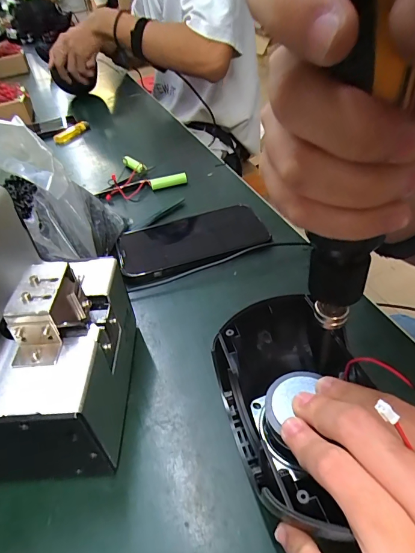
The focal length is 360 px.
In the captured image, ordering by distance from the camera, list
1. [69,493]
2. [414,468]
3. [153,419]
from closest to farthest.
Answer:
1. [414,468]
2. [69,493]
3. [153,419]

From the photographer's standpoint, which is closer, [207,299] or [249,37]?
[207,299]

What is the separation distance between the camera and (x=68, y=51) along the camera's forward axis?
77.5cm

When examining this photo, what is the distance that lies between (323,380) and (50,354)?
156 millimetres

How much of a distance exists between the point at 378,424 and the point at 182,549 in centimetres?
13.3

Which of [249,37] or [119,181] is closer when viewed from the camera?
[119,181]

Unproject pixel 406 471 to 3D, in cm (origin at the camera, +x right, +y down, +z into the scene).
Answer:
(7.0, 6.9, 12.6)

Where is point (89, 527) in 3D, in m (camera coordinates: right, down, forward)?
(-0.068, 0.145, 0.208)

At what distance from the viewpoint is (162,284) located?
0.351 meters

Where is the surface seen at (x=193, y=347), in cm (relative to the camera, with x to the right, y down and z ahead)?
(-1.1, 5.9, 29.5)

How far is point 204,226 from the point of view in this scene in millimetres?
406

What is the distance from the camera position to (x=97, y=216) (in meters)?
0.372

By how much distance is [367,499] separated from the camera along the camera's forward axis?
127mm

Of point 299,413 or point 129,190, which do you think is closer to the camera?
point 299,413

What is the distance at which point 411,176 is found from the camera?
0.125 m

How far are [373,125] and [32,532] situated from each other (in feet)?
0.866

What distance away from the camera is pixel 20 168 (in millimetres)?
272

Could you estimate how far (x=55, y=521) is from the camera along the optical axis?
210mm

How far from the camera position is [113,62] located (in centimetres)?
95.8

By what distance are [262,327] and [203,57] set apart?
1.998 ft

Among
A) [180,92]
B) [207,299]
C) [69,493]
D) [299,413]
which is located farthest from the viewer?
[180,92]

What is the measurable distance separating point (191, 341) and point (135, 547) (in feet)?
0.467

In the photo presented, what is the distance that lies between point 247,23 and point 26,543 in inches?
33.65
